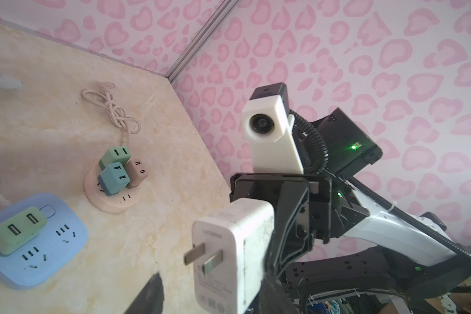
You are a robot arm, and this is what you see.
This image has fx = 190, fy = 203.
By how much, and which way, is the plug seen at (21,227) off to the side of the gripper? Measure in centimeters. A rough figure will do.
left by 20 cm
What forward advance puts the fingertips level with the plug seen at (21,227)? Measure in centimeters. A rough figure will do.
11 cm
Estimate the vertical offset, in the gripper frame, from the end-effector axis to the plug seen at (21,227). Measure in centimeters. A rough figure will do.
down by 6 cm
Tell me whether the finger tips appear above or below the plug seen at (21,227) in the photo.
below
